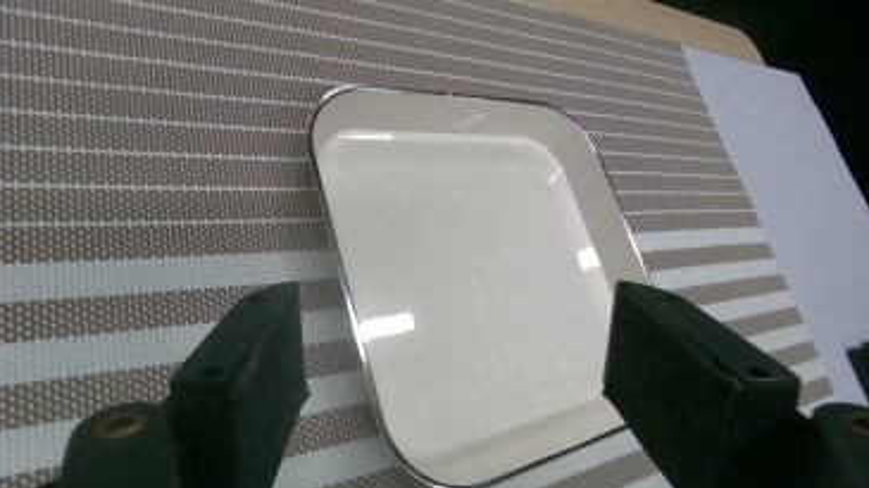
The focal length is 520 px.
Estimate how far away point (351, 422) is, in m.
0.171
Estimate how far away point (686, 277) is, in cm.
28.7
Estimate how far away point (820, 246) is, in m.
0.378
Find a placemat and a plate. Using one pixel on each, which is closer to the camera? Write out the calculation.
Placemat: pixel (79, 179), depth: about 15.8 cm
Plate: pixel (472, 260), depth: about 21.6 cm
Compare the depths: 15.8 < 21.6
Closer: placemat
